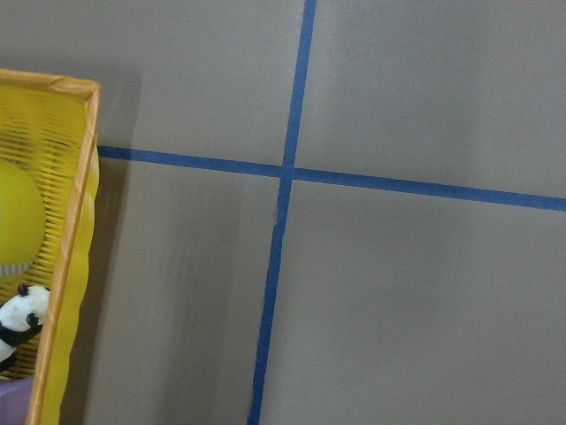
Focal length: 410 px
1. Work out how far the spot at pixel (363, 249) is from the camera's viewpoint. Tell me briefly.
34.1 centimetres or so.
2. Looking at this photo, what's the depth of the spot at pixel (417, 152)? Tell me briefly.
Around 34.3 centimetres.
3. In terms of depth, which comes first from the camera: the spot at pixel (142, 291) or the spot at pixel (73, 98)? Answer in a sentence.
The spot at pixel (73, 98) sits closer.
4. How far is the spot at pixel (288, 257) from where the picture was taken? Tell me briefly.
Depth: 34.6 centimetres.
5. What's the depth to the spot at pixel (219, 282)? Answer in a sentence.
I'd estimate 34.9 centimetres.
